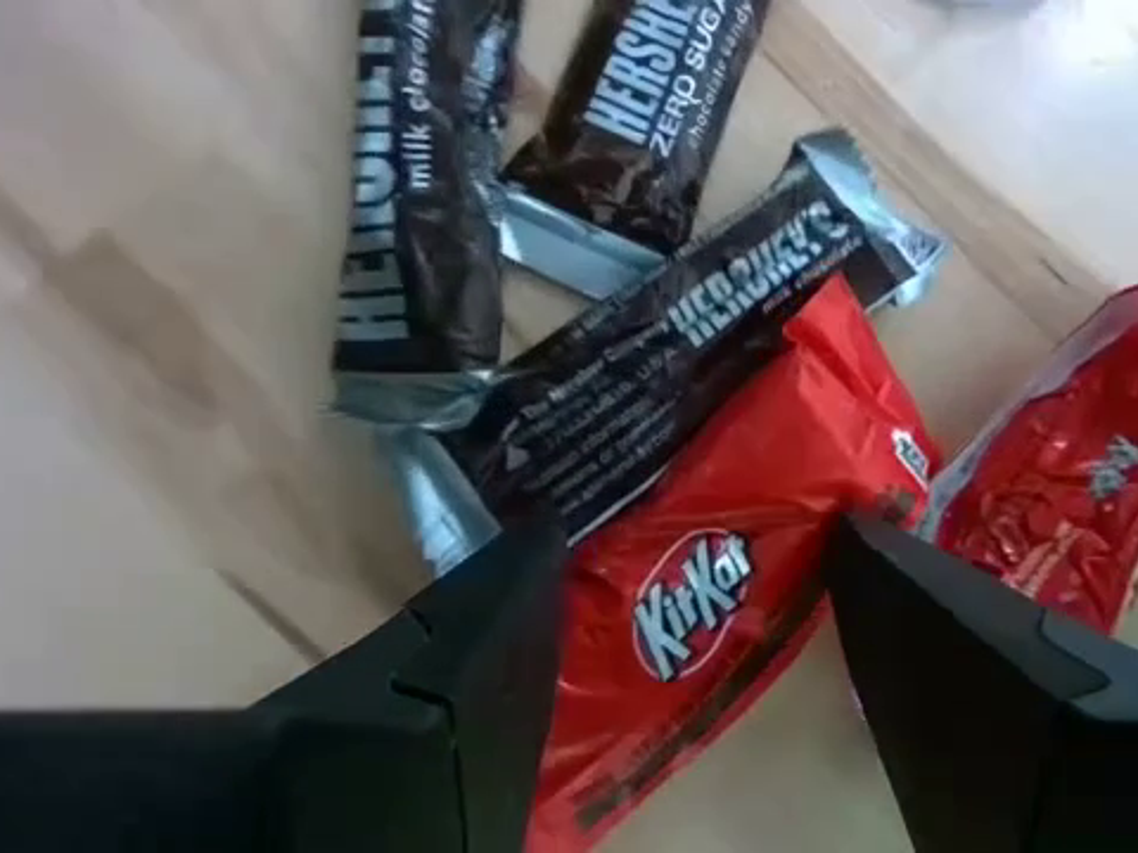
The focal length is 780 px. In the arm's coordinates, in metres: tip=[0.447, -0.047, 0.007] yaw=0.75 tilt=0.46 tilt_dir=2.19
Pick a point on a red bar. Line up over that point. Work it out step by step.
Red bar: at (707, 600)
Where the gripper would land: (723, 553)
Error right in the picture ~ -0.003 m
Error up in the picture ~ -0.006 m
Picture right, in the arm's axes = (cos(yaw), sin(yaw)) = (cos(0.75), sin(0.75)) = (0.732, 0.682)
Picture up, in the arm's axes = (-sin(yaw), cos(yaw)) = (-0.682, 0.732)
Move = error right * picture right + error up * picture up = -0.003 * (0.732, 0.682) + (-0.006) * (-0.682, 0.732) = (0.002, -0.006) m
Goal = tip + move = (0.447, -0.047) + (0.002, -0.006) = (0.449, -0.053) m
Distance to move = sqrt(0.002**2 + (-0.006)**2) = 0.006 m
Lined up already (within 0.02 m)? 0.006 < 0.02, so yes
